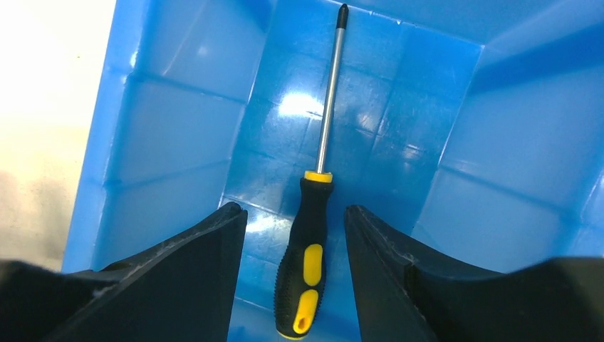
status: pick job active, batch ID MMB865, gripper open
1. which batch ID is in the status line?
The batch ID is MMB865.
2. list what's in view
blue bin, screwdriver, black gripper fingers, pale surface
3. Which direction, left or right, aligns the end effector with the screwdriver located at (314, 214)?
Right
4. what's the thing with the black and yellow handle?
a screwdriver
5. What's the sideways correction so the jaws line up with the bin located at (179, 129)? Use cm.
Left 4.6cm
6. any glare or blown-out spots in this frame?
yes, glare on the blue plastic and an overexposed upper left
